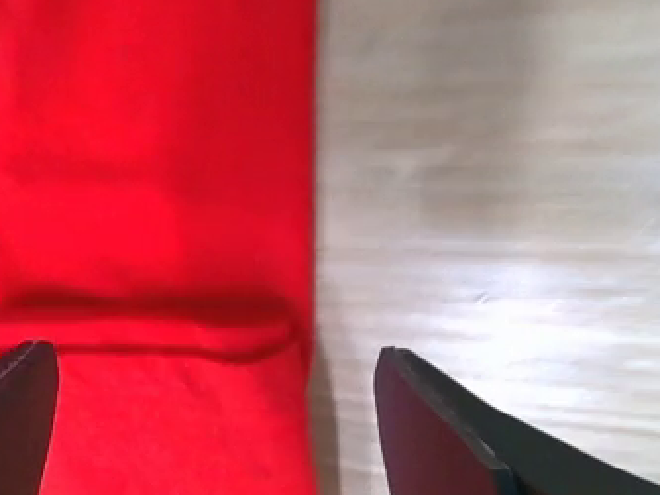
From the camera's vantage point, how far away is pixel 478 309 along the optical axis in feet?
0.622

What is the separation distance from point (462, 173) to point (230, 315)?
0.068 meters

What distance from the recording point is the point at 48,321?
20.8 centimetres

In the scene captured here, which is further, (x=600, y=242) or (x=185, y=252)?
(x=185, y=252)

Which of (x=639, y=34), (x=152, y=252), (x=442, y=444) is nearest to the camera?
(x=442, y=444)

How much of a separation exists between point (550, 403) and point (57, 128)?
0.142m

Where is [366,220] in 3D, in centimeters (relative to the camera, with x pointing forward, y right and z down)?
(18.9, 0.8, -0.6)

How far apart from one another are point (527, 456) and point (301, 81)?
11.1cm

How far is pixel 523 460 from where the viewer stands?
89mm

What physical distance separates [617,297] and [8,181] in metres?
0.155

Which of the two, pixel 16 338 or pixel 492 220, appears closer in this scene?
pixel 492 220

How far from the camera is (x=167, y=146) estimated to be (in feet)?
0.625

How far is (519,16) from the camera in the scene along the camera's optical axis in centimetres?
16.3

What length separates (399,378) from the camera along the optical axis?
128 mm

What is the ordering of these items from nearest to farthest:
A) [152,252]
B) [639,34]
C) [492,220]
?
[639,34] → [492,220] → [152,252]

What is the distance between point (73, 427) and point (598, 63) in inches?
6.53

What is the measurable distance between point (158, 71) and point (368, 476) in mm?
124

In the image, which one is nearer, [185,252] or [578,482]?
[578,482]

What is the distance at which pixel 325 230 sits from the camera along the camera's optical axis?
0.632 ft

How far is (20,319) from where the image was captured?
210 millimetres

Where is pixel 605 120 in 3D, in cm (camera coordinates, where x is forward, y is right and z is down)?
(16.7, 5.6, -2.6)

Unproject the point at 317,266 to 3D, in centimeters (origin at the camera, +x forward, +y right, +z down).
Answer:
(19.7, -0.4, 0.5)

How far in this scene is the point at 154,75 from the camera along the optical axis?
18.5cm
